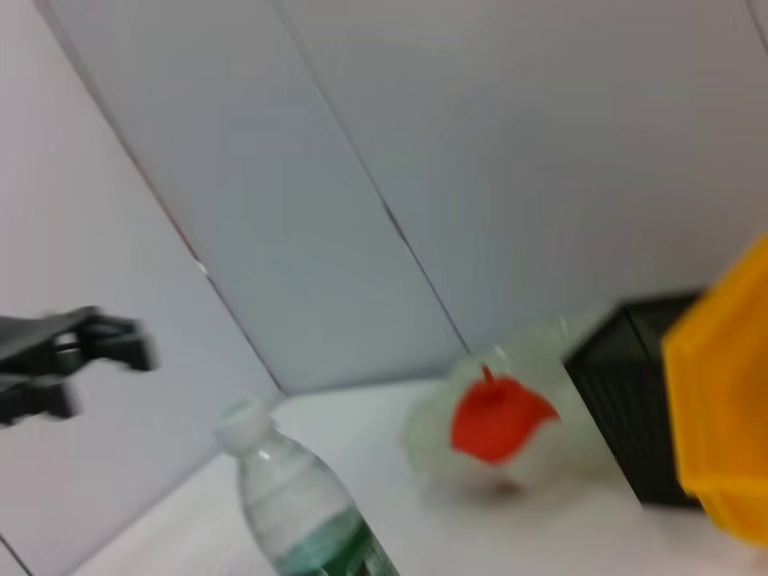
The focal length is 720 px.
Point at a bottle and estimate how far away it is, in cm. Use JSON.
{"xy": [306, 510], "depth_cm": 42.0}
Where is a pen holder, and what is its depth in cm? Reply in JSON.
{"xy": [625, 402], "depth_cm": 40.4}
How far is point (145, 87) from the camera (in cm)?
93.7
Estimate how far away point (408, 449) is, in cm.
56.3
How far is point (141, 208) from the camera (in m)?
1.03
